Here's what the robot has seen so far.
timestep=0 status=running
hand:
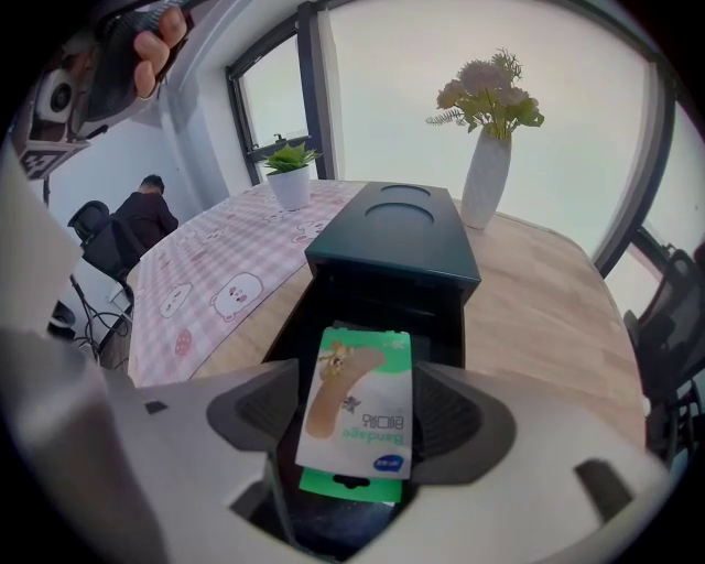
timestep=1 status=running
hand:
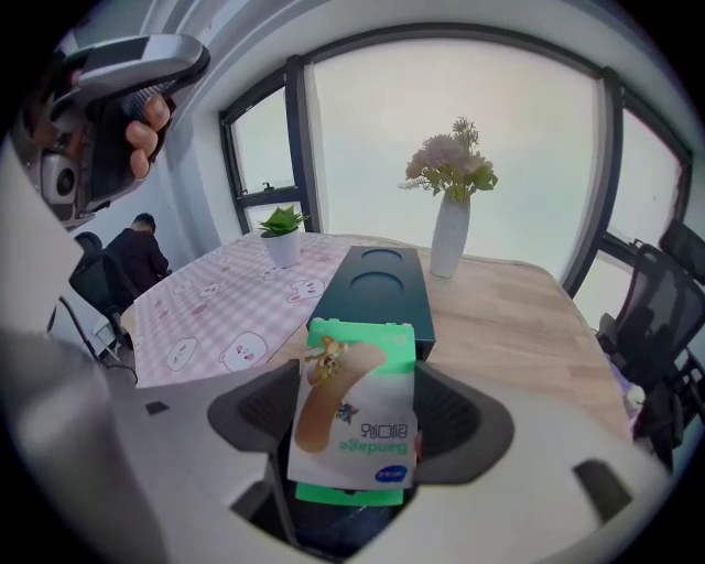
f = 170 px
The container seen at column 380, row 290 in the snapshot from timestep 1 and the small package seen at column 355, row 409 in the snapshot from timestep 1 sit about 17.8 centimetres from each other.
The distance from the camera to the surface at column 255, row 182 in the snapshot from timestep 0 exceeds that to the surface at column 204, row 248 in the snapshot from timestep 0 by 101.4 centimetres.
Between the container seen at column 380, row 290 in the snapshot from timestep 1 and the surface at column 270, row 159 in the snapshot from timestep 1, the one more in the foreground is the container seen at column 380, row 290 in the snapshot from timestep 1.
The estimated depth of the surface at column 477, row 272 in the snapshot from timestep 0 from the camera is 11.4 centimetres.
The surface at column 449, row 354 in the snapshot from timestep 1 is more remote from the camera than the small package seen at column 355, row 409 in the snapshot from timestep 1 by 14.1 centimetres.
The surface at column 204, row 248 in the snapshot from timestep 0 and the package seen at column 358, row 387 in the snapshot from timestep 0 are 45.4 centimetres apart.
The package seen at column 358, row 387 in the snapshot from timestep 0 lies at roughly 10.4 centimetres from the camera.
